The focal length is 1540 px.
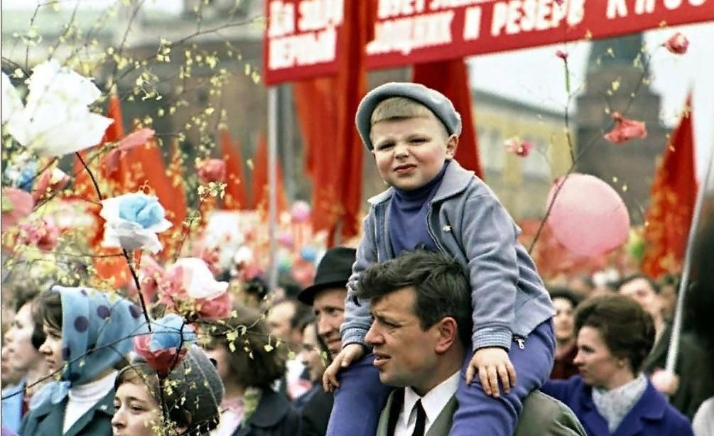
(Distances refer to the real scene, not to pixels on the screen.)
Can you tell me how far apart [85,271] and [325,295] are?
38.1 inches

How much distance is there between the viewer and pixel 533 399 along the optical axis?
3855 mm

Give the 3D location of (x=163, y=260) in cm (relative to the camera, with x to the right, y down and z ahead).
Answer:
(-93, 21, 739)

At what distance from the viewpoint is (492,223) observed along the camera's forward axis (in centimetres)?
394

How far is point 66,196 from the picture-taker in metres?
5.48

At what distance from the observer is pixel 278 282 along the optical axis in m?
13.2

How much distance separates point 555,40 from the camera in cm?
754

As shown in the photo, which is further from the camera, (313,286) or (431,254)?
(313,286)

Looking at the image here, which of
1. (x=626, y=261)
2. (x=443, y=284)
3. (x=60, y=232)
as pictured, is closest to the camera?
(x=443, y=284)

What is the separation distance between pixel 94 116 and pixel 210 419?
1433 millimetres

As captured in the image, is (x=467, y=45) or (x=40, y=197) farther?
(x=467, y=45)

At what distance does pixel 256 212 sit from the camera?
14516 mm

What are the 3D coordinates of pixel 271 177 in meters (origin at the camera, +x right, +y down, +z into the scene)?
(-0.58, -0.28, 10.55)

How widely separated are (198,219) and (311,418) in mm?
2608

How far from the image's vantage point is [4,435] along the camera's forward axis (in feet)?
15.3

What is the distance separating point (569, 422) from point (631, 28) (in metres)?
3.75

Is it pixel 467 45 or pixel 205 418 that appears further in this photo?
pixel 467 45

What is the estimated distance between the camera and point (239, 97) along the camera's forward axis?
60656mm

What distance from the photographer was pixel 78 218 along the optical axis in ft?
23.7

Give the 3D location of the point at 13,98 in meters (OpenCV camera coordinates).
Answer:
(-0.81, -0.28, 3.64)

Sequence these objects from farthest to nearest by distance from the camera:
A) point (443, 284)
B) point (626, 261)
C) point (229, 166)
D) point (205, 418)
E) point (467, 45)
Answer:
1. point (626, 261)
2. point (229, 166)
3. point (467, 45)
4. point (205, 418)
5. point (443, 284)

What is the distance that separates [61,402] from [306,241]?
39.8 feet

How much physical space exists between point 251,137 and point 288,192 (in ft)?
90.5
